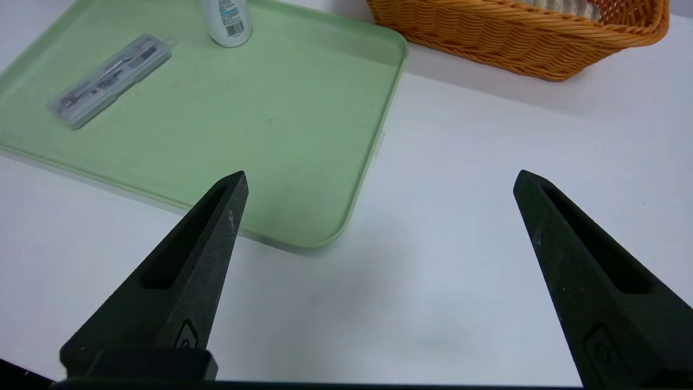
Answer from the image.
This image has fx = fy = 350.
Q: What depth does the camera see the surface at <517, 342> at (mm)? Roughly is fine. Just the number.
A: 262
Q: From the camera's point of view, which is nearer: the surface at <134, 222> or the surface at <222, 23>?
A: surface at <134, 222>
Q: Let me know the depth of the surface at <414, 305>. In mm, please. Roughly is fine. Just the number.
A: 273
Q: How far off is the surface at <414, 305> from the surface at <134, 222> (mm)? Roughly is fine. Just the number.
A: 243
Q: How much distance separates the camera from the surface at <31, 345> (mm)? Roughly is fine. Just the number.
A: 255
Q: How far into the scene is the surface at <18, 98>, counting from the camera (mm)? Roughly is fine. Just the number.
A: 348
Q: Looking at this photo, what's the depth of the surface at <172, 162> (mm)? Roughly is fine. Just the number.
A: 321
